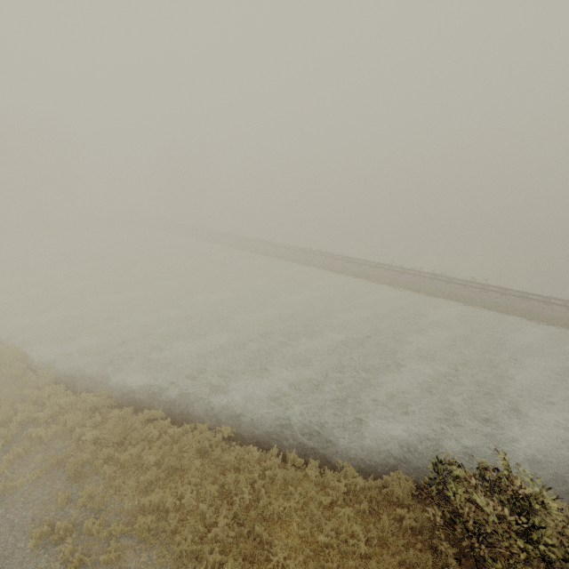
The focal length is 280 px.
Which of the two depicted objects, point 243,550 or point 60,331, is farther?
point 60,331

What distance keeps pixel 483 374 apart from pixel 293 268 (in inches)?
837

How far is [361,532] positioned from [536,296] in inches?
1040

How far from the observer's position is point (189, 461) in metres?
8.83

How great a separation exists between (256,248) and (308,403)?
1081 inches

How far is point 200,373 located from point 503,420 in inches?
531

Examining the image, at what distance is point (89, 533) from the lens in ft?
23.4

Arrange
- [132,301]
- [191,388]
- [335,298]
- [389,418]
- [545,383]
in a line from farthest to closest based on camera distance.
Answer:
[335,298], [132,301], [545,383], [191,388], [389,418]

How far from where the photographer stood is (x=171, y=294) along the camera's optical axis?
77.5 feet

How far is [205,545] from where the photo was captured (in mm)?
6863

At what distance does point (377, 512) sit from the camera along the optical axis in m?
8.12

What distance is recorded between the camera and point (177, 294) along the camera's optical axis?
77.7 feet

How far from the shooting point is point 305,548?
7.03 metres

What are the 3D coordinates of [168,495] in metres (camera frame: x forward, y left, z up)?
(7.85, 3.20, -5.83)

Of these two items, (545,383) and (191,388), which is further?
(545,383)

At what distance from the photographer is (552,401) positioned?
13.2 metres

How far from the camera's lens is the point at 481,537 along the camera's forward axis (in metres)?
5.92

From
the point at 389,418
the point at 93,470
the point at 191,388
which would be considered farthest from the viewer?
the point at 191,388

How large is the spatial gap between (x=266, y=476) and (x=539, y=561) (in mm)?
6661

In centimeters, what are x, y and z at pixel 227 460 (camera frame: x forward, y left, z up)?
(898, 181, -555)
